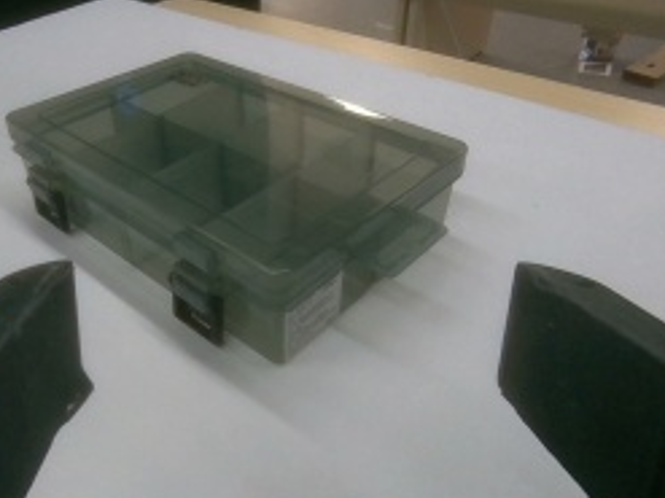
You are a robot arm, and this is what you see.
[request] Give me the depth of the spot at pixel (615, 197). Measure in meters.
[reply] around 0.343 m
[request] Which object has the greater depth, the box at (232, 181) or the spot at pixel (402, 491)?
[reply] the box at (232, 181)
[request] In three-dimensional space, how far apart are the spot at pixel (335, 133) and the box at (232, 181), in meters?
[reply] around 0.069 m
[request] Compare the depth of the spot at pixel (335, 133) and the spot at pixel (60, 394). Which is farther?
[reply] the spot at pixel (335, 133)
